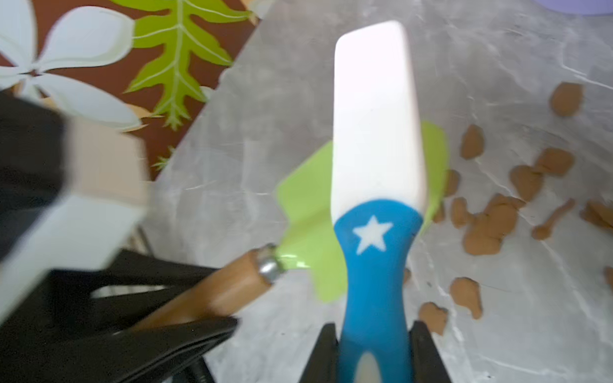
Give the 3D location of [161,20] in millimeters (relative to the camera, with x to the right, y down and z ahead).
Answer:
(-220, -249, 545)

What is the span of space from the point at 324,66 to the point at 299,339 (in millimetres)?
301

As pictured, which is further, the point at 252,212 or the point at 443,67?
the point at 252,212

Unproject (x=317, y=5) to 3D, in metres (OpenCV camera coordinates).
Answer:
(0.017, -0.264, 0.490)

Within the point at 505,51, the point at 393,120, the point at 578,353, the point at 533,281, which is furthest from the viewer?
the point at 505,51

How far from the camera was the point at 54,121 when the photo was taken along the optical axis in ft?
0.338

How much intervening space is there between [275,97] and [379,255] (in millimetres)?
415

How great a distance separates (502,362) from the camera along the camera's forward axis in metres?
0.224

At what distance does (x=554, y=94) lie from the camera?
0.791 feet

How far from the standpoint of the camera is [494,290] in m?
0.238

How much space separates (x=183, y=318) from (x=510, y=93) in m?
0.287

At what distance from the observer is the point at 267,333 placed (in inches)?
14.41

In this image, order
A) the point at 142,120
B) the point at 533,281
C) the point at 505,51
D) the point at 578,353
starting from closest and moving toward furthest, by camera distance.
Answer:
1. the point at 578,353
2. the point at 533,281
3. the point at 505,51
4. the point at 142,120

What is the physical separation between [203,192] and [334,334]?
0.451 metres

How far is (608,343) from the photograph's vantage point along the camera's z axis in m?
0.188

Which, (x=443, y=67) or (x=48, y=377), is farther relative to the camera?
(x=443, y=67)

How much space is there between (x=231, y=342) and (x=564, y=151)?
363 mm

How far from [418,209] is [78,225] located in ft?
0.309

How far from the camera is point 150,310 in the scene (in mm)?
205

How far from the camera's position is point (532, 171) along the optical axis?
0.238m

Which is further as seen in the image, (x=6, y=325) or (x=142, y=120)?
(x=142, y=120)

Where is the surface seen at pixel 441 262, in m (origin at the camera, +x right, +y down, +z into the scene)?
(0.112, 0.054, 0.268)

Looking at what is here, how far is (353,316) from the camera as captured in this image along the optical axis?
0.291ft
